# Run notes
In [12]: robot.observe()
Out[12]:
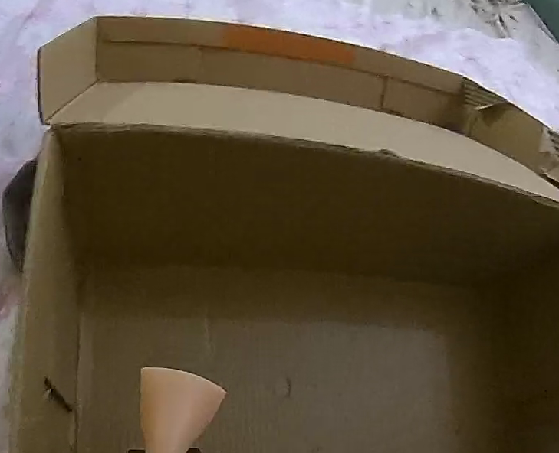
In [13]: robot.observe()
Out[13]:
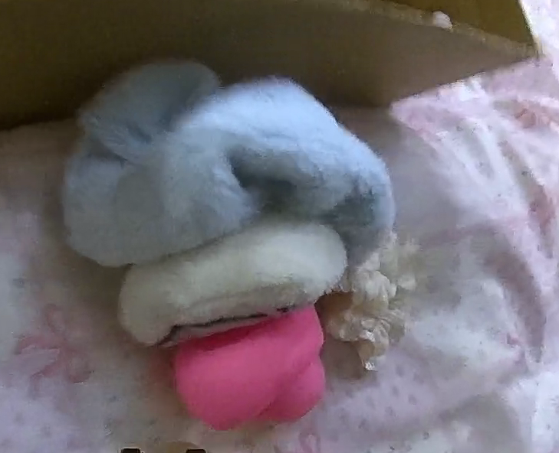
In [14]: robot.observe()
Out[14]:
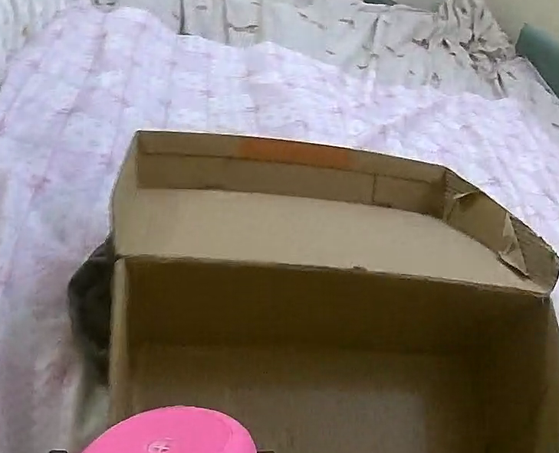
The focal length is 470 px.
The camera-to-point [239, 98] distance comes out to 28.5 inches.
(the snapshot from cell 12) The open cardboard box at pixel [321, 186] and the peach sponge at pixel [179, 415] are 4.7 inches apart.
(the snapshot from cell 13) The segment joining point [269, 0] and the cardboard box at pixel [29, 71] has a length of 2.5 inches.
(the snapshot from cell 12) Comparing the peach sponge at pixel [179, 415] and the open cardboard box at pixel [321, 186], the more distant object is the open cardboard box.
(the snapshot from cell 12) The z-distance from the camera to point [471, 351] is 10.9 inches.
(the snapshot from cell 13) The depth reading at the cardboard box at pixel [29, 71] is 4.3 inches.
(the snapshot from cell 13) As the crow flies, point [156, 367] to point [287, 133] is 3.3 inches.
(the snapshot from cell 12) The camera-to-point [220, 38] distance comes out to 12.5 inches.
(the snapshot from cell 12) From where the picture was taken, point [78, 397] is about 7.7 inches away.
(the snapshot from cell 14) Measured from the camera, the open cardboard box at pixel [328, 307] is 11.0 inches away.
